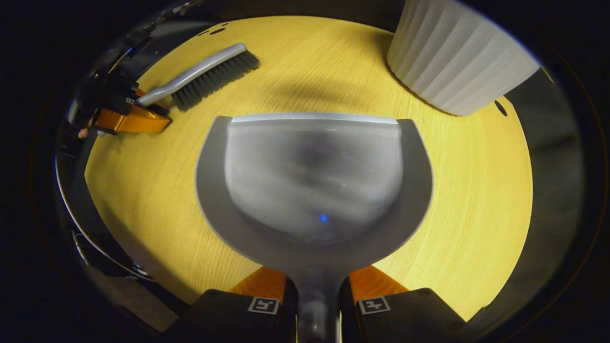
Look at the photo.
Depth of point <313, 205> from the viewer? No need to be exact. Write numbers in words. one hundred fifty-five millimetres
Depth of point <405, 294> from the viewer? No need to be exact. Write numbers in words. fifty-eight millimetres
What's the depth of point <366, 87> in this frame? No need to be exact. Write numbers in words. one hundred eighty-two millimetres
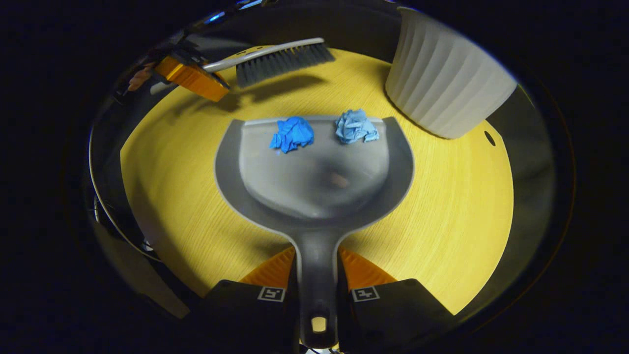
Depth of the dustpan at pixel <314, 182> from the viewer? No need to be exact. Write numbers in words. one hundred sixty-four millimetres
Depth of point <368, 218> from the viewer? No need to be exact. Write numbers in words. one hundred twenty-seven millimetres
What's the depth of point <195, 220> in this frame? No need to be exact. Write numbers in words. one hundred fifty-six millimetres
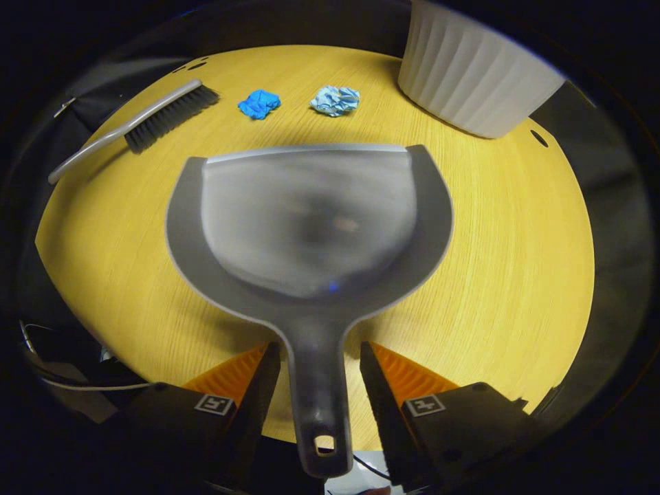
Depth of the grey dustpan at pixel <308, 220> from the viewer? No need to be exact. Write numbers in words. one hundred sixty-nine millimetres
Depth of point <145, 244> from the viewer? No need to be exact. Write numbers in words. one hundred fifty-eight millimetres
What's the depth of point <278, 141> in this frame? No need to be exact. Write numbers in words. one hundred ninety-five millimetres
